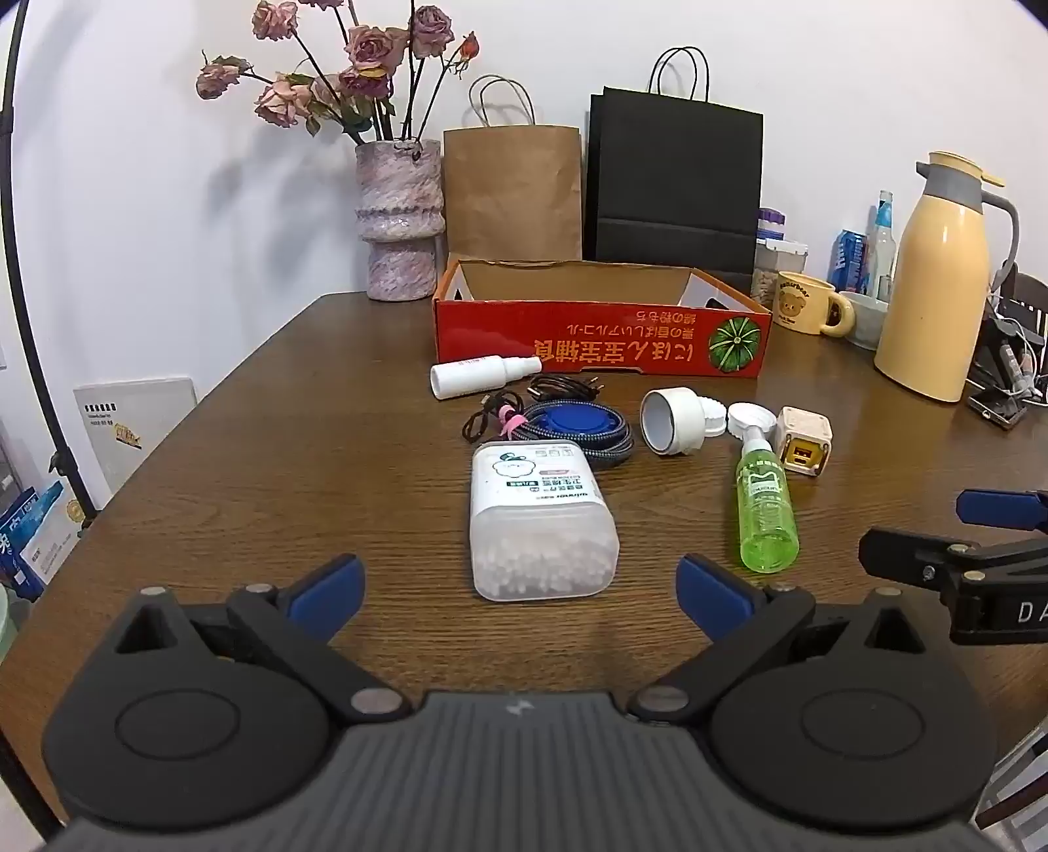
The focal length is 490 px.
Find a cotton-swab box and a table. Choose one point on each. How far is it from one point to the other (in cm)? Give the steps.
Cotton-swab box: pixel (541, 522), depth: about 20.9 cm
Table: pixel (262, 472), depth: about 30.6 cm
Gap across the image: about 18.9 cm
Depth gap = 30.6 - 20.9 = 9.7 cm
Total distance = sqrt(gap across the image^2 + depth gap^2) = sqrt(18.9^2 + 9.7^2) = 21.2 cm
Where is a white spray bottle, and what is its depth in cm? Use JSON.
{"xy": [482, 375], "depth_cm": 40.4}
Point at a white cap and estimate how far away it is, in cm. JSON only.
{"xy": [672, 420], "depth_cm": 31.3}
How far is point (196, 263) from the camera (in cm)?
73.5
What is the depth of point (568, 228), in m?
0.687
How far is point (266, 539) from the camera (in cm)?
24.9
